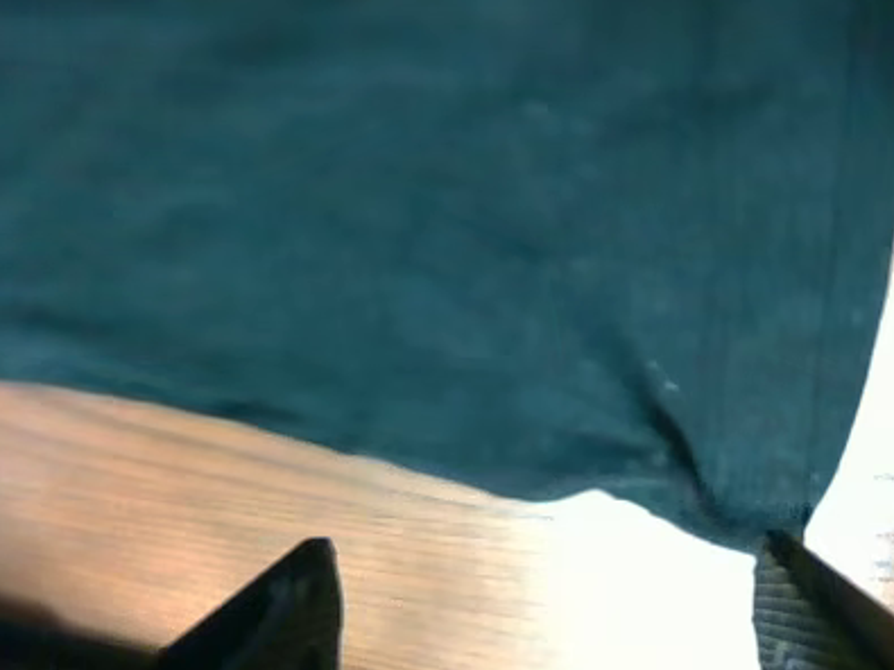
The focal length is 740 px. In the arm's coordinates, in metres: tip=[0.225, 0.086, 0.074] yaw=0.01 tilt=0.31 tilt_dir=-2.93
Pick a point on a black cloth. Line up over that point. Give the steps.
Black cloth: at (415, 191)
Spot straight below the gripper: (658, 301)
Offset right in the picture ≈ -0.061 m
Offset up in the picture ≈ 0.021 m
Picture right, in the arm's axes = (cos(yaw), sin(yaw)) = (cos(0.01), sin(0.01)) = (1.000, 0.010)
Picture up, in the arm's axes = (-sin(yaw), cos(yaw)) = (-0.010, 1.000)
Move = offset right * picture right + offset up * picture up = -0.061 * (1.000, 0.010) + 0.021 * (-0.010, 1.000) = (-0.061, 0.020) m
Target = tip + move = (0.225, 0.086) + (-0.061, 0.020) = (0.164, 0.106) m
Length of the move = sqrt((-0.061)^2 + 0.020^2) = 0.064 m
Lined up already (within 0.02 m)? 0.064 >= 0.02, so no
